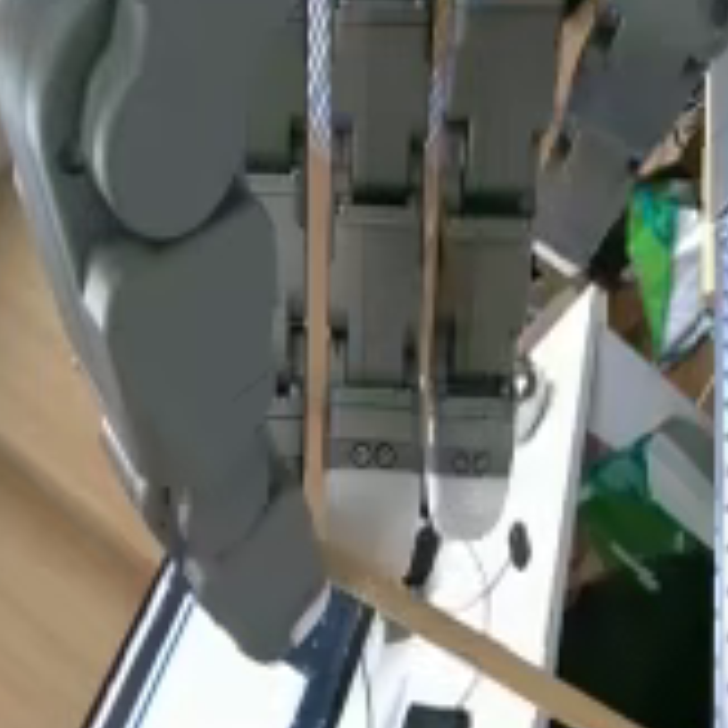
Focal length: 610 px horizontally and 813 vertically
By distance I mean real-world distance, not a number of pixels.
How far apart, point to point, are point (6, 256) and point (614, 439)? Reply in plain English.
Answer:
The distance of point (6, 256) from point (614, 439) is about 264 cm.
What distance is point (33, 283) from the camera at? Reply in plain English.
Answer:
Judging by eye, point (33, 283) is 264 cm from the camera.
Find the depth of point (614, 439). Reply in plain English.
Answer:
The distance from the camera to point (614, 439) comes out to 92 cm.
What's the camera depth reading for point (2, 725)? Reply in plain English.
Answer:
From where the picture was taken, point (2, 725) is about 212 cm away.
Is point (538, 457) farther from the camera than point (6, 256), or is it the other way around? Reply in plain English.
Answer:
For point (538, 457) versus point (6, 256), the deeper object is point (6, 256).
